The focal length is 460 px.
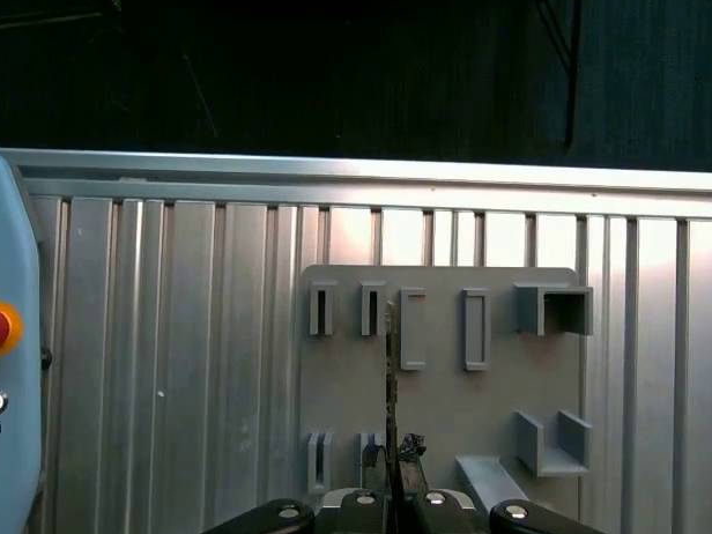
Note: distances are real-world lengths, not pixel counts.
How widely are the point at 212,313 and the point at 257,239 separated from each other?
0.214 feet

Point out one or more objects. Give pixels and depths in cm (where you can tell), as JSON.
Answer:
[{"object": "holder plate", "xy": [443, 407], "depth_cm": 33.8}, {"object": "ram", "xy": [390, 371]}]

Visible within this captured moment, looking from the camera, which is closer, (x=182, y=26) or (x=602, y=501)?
(x=602, y=501)

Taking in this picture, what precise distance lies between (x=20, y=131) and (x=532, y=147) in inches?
50.97

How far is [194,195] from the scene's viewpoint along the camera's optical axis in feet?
1.146

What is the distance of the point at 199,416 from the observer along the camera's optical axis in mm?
342

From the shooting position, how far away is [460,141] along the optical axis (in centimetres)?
116.0

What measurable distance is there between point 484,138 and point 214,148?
0.684m

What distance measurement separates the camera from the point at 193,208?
0.349m

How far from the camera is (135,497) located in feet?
1.117

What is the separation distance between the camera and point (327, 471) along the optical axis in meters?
0.316

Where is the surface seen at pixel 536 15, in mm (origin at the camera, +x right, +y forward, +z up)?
(470, 1182, 653)

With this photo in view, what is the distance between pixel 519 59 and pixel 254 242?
1093 millimetres

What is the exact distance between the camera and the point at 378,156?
1.159m

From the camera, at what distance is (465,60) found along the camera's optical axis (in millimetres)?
1173

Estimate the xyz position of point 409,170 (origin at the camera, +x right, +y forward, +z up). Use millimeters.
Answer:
(41, 350, 73)

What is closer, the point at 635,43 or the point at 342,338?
the point at 342,338

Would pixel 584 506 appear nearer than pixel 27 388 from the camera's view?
No
